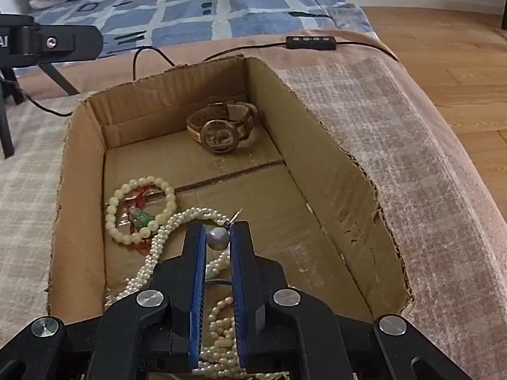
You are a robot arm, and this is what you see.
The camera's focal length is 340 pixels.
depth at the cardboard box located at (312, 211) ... 235mm
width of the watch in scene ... 57mm
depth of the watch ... 288mm
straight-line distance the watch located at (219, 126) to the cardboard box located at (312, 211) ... 106mm
